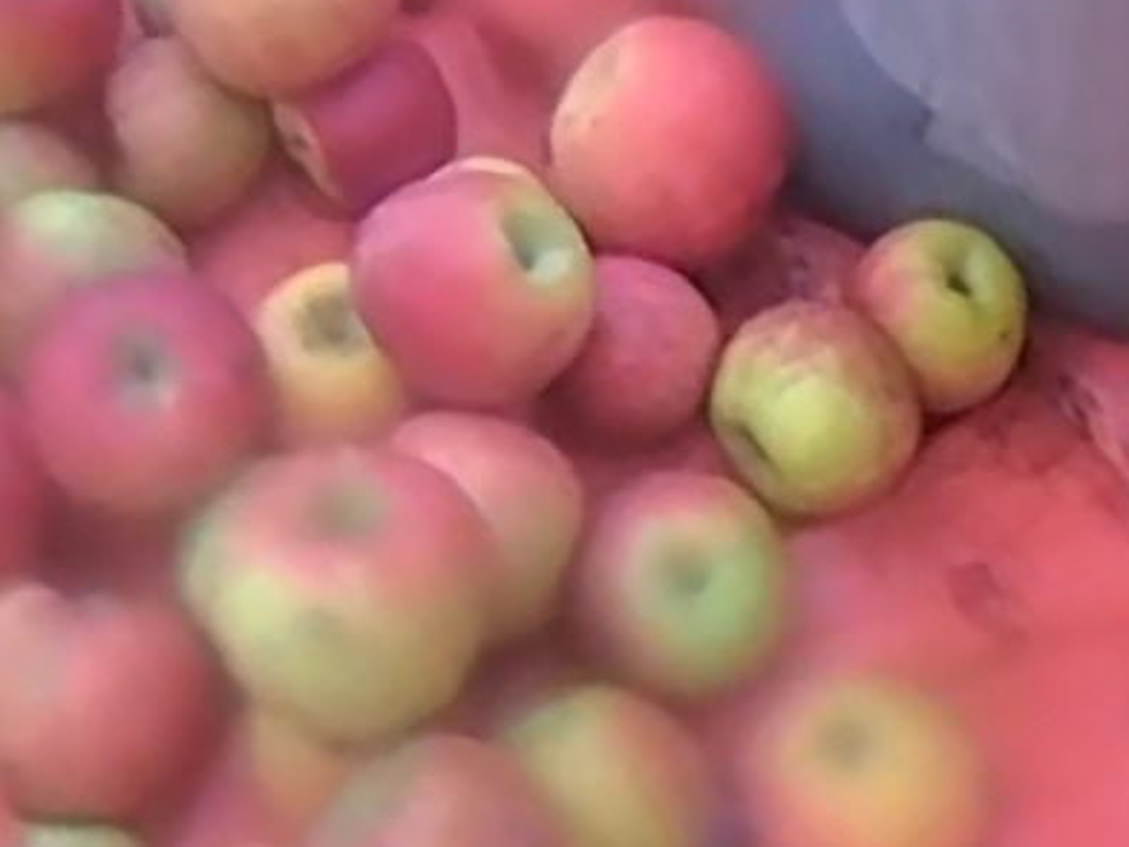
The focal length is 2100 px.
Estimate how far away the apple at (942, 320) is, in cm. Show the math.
Edges: (895, 228), (1001, 394)
Physical span ≈ 7.0 cm
Span in the image = sqrt((1001 - 895)^2 + (394 - 228)^2) = 197 px
Distance from the camera = focal length * physical span / span in the image = 2100 * 7.0 / 197 = 74.6 cm
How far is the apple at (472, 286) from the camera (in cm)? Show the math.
Edges: (476, 157), (475, 411)
Physical span ≈ 8.5 cm
Span in the image = sqrt((476 - 475)^2 + (411 - 157)^2) = 254 px
Distance from the camera = focal length * physical span / span in the image = 2100 * 8.5 / 254 = 70.3 cm
